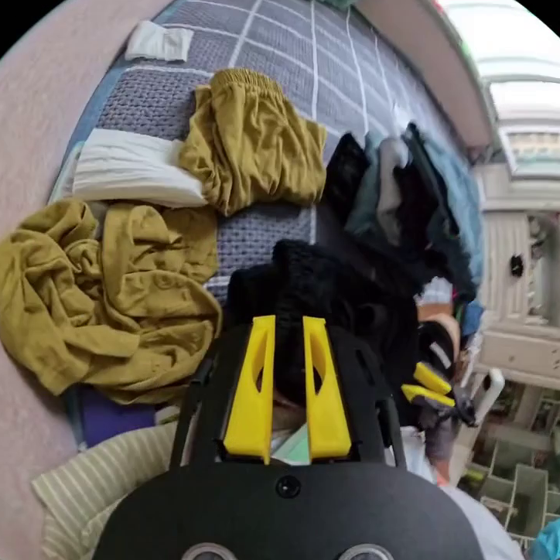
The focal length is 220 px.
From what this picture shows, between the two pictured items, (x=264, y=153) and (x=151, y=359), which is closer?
(x=151, y=359)

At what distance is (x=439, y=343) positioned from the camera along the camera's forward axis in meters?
0.601

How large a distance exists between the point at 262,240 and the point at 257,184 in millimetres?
138

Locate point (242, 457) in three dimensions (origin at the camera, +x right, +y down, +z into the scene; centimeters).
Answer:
(-1.3, 5.5, 5.3)

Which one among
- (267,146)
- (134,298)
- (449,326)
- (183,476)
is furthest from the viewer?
(449,326)

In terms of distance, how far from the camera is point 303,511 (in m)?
0.032

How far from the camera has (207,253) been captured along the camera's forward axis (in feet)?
1.523

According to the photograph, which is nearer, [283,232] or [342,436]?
[342,436]

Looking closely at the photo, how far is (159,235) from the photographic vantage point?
0.381 meters

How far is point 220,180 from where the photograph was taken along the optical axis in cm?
41.2

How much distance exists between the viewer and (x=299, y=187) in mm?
524

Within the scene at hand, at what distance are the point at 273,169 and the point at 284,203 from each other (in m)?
0.115

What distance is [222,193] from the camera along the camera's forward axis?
16.71 inches

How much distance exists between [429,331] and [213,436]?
0.811 meters

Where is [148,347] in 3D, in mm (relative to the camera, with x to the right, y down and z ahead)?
(-274, 129, 387)

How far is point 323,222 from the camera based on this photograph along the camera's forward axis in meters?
0.644

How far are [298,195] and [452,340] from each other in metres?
0.710

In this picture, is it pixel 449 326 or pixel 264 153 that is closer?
pixel 264 153

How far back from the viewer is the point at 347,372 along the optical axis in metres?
0.081

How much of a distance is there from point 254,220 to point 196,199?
6.51 inches

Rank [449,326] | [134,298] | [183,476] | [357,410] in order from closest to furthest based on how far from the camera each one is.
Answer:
[183,476] < [357,410] < [134,298] < [449,326]

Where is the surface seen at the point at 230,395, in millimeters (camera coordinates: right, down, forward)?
(-19, 42, 71)

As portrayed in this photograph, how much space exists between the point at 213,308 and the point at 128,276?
0.179 meters
